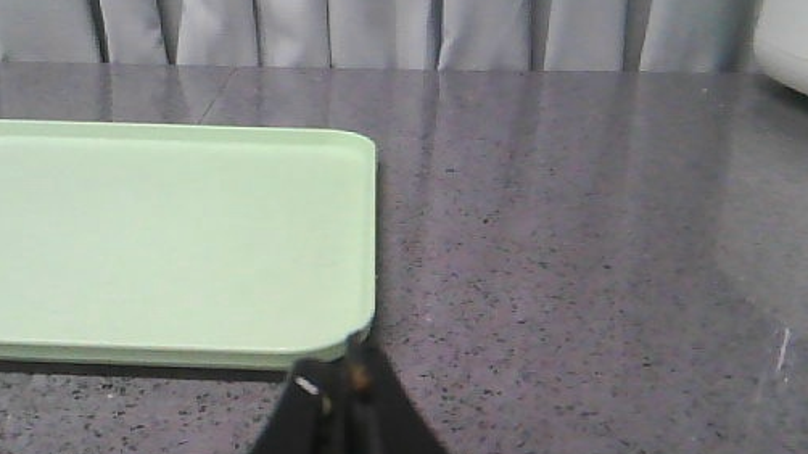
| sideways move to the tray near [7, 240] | Left by 16 cm |
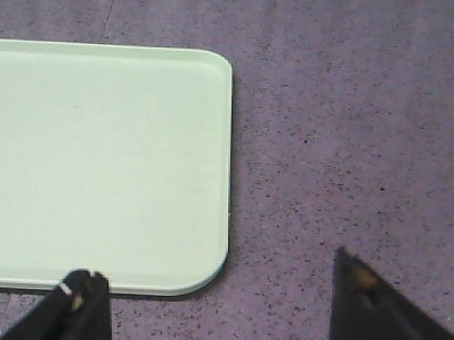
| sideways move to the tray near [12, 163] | Left by 14 cm |
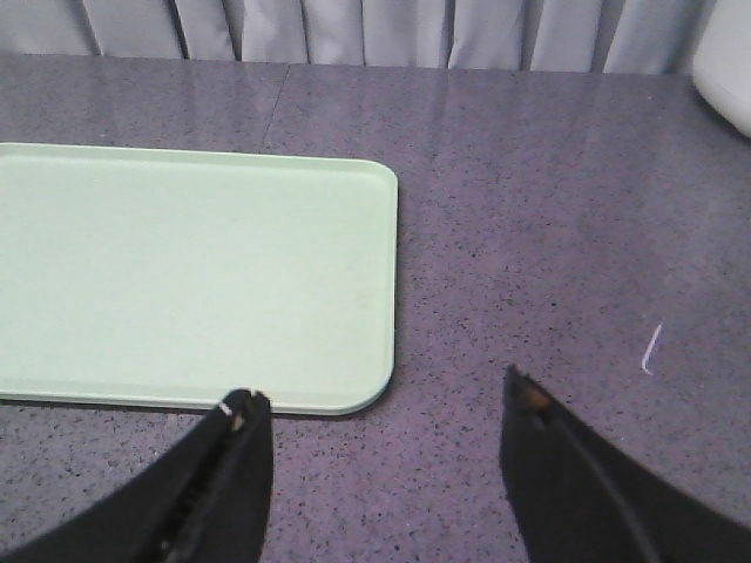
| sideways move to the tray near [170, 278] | Left by 14 cm |
